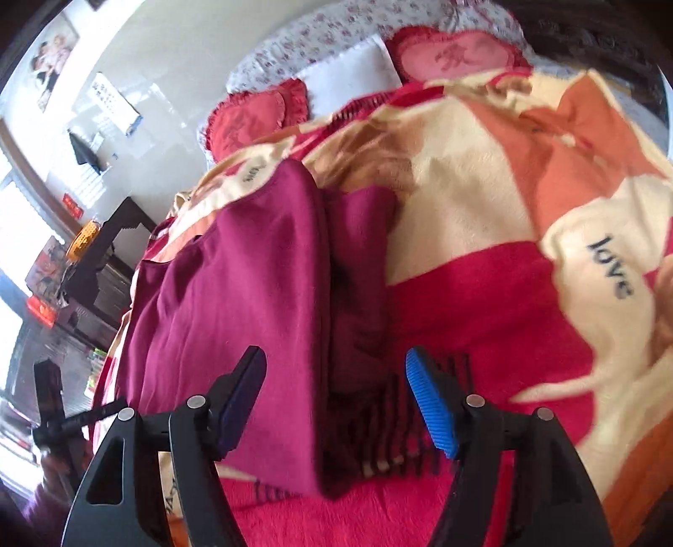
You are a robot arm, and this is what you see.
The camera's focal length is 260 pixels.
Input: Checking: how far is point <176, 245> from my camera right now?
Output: 39.1 centimetres.
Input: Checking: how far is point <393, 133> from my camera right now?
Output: 22.1 centimetres.
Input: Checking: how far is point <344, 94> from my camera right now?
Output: 56.4 centimetres.
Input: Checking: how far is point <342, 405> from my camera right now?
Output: 14.0 centimetres.
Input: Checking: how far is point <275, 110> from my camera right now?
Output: 60.9 centimetres.
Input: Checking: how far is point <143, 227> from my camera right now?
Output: 146.7 centimetres.
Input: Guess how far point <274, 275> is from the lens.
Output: 16.5 centimetres.
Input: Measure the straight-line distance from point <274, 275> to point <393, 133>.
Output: 18.1 centimetres.
